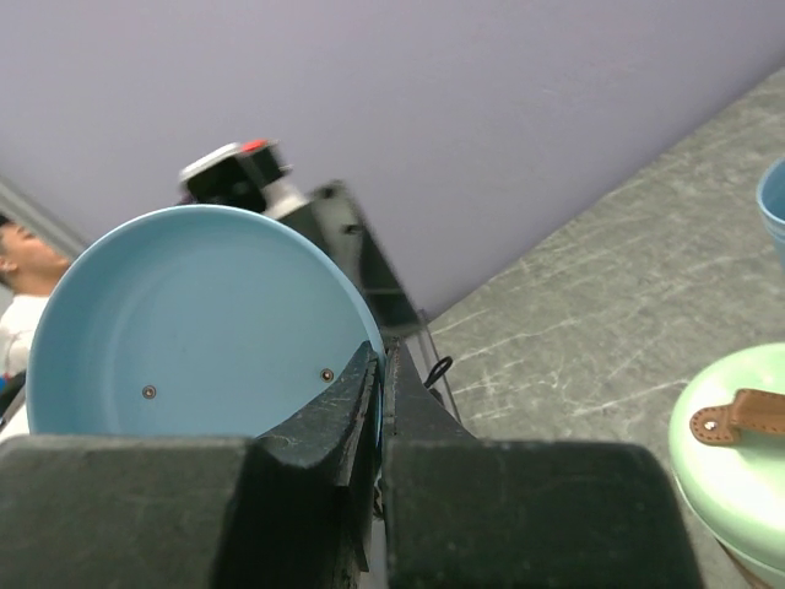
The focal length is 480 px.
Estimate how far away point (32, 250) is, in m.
1.003
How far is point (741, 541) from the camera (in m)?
0.210
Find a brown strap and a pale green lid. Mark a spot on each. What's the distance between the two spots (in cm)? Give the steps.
Brown strap: pixel (756, 410), depth ≈ 21.3 cm
Pale green lid: pixel (731, 485), depth ≈ 21.7 cm
Offset across the image ≈ 3.6 cm
Depth offset = 21.7 - 21.3 = 0.4 cm
Distance = √(offset across the image² + depth offset²) = √(3.6² + 0.4²) = 3.6 cm
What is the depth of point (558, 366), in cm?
55.0
